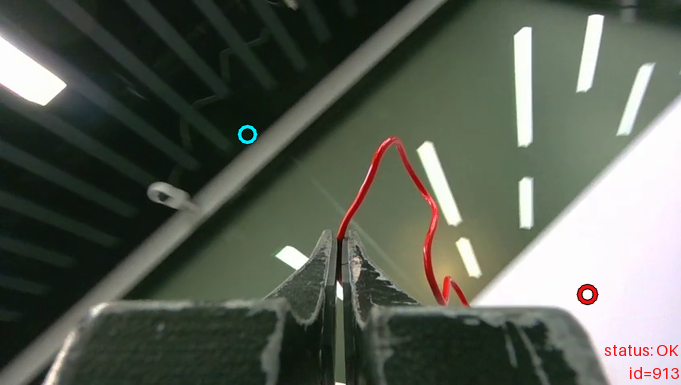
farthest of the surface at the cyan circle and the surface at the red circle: The surface at the cyan circle.
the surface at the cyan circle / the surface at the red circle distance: 1.2 m.
